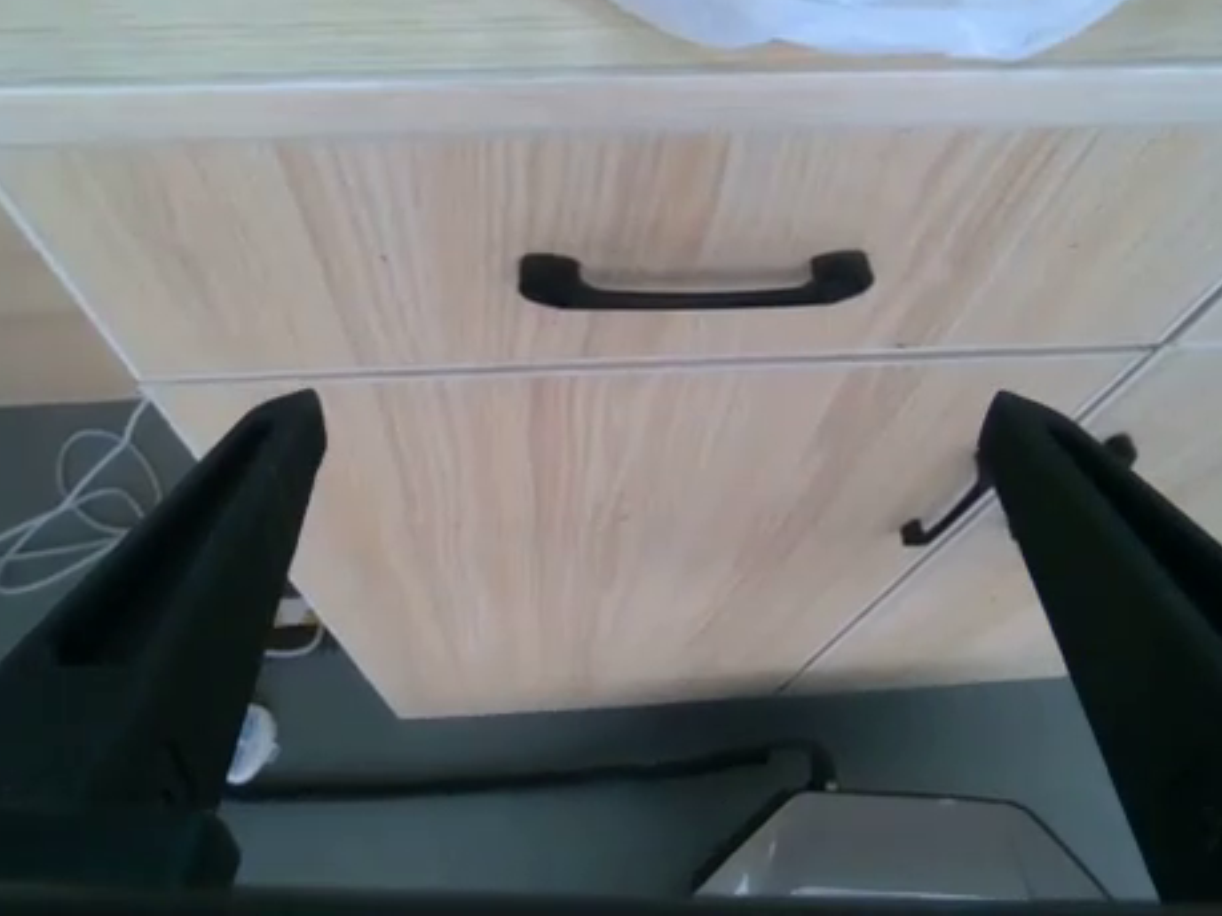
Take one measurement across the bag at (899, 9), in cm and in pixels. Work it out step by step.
Physical span ≈ 12.9 cm
Edge pixels: (626, 9), (1111, 9)
Span in the image = 1111 - 626 = 485 px
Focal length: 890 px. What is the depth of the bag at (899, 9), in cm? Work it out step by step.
Distance = focal length × physical span / span in the image = 890 × 12.9 / 485 = 23.7 cm
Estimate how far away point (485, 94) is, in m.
0.243
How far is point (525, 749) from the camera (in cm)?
102.3
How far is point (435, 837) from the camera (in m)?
0.977
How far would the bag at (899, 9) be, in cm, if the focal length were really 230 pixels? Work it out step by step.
Distance = focal length × physical span / span in the image = 230 × 12.9 / 485 = 6.1 cm
